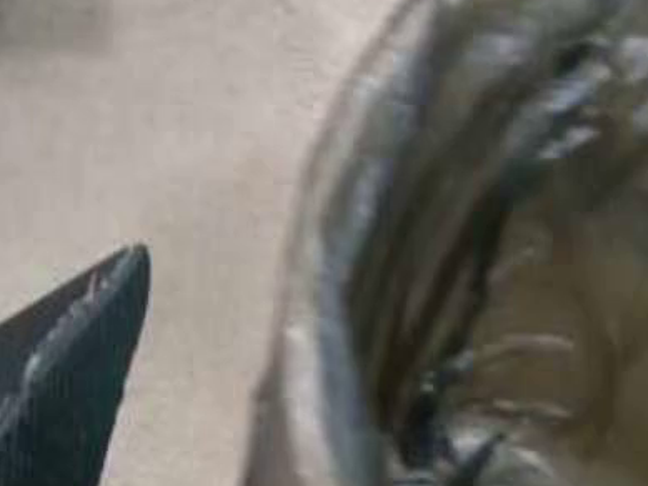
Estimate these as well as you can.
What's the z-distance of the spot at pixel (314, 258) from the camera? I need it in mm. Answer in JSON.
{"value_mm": 222}
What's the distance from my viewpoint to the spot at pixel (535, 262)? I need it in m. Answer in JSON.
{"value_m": 0.393}
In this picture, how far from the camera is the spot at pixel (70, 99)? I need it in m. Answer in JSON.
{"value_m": 0.566}
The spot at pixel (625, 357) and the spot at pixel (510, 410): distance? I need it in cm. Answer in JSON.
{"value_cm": 8.1}
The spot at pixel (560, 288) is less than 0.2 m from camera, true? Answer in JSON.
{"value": false}
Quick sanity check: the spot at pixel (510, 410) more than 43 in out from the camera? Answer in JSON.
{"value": false}
